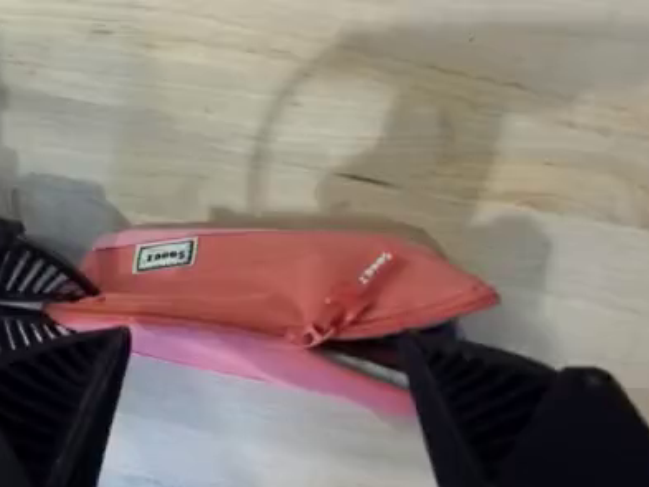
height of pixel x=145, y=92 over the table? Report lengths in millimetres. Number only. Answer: 0
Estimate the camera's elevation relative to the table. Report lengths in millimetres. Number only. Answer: 355
